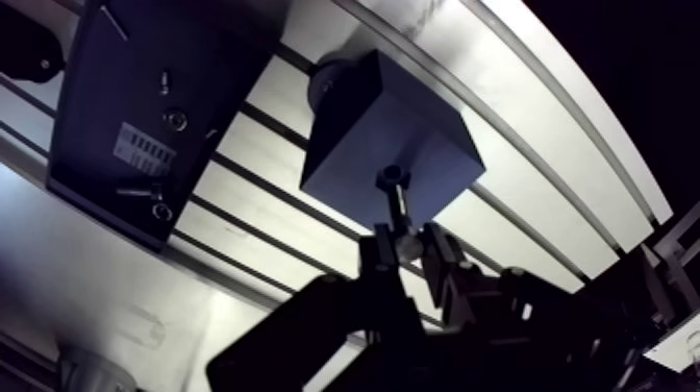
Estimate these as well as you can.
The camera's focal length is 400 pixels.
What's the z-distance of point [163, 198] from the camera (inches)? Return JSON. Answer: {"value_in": 12.1}
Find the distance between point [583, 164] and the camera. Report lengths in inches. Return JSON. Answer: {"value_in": 11.0}
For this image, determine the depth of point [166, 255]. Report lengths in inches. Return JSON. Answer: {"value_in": 14.0}
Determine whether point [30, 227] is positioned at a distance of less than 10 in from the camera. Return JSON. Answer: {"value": false}
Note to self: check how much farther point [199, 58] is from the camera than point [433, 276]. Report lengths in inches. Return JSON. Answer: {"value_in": 3.5}
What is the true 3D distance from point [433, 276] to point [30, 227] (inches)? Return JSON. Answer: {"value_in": 16.5}
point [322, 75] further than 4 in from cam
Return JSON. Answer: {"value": true}
